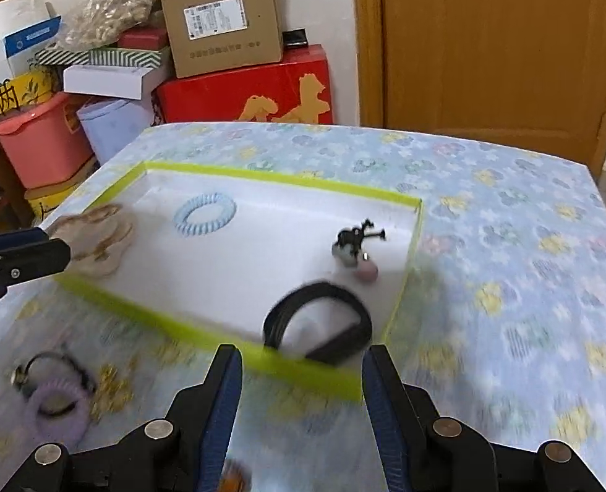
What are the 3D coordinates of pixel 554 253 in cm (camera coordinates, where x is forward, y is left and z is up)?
(25.7, -20.2, -0.4)

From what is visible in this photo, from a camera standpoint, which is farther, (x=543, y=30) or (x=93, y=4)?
(x=543, y=30)

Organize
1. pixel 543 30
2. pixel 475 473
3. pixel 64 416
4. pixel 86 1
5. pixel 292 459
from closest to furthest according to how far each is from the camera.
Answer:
pixel 475 473 → pixel 292 459 → pixel 64 416 → pixel 86 1 → pixel 543 30

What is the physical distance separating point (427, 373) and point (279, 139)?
1.030 ft

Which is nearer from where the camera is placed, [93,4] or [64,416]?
[64,416]

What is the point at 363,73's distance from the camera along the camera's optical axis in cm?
93.1

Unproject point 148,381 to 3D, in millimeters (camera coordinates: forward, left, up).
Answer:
(213, 96, -84)

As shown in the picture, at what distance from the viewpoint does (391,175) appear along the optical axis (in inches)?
13.90

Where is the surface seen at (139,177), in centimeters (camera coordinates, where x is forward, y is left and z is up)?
(36.4, 16.8, 7.2)

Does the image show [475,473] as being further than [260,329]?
No

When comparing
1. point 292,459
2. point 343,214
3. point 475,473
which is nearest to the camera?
point 475,473

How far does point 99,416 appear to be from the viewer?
0.639 feet

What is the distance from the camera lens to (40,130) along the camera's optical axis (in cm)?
70.5

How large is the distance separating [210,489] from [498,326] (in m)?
0.21

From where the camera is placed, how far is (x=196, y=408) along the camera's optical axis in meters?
0.08

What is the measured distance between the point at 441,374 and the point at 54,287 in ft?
1.03

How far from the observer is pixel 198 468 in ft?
0.21

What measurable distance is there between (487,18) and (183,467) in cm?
108.4

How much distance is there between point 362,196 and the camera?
288 millimetres

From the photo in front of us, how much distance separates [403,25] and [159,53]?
58.4 centimetres

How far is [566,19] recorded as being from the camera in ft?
2.42

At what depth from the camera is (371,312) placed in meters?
0.24

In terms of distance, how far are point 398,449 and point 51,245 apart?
18.9 centimetres
